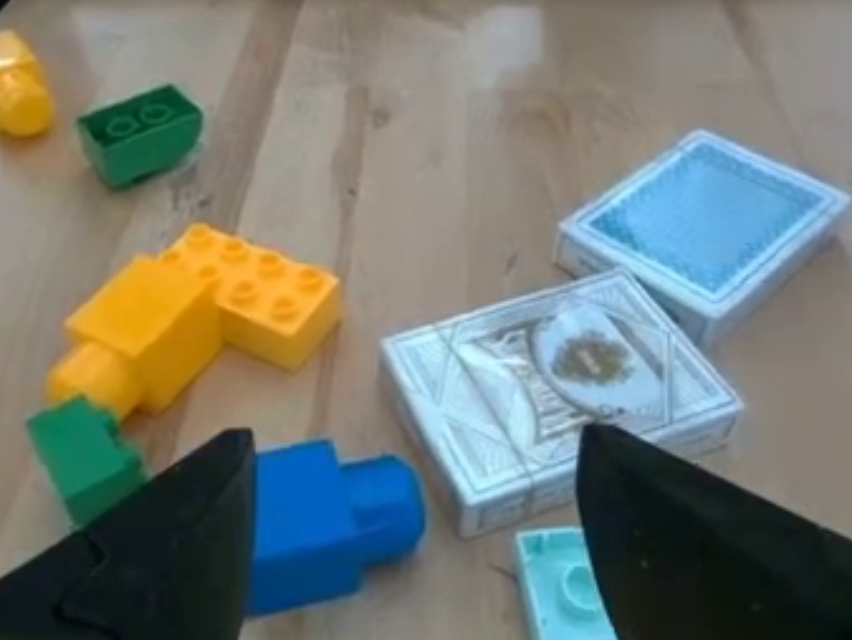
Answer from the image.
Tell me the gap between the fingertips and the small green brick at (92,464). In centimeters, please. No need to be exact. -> about 14 cm
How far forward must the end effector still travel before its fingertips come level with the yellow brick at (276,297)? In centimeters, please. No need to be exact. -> about 16 cm
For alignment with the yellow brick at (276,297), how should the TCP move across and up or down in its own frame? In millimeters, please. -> left: 31 mm and down: 35 mm
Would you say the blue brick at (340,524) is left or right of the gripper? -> left
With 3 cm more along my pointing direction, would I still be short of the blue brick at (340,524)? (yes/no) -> yes
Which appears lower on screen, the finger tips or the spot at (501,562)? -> the spot at (501,562)
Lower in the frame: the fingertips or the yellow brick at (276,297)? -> the fingertips
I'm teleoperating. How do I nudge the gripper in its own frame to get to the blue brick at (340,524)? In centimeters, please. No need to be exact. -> left: 1 cm, down: 7 cm and forward: 8 cm
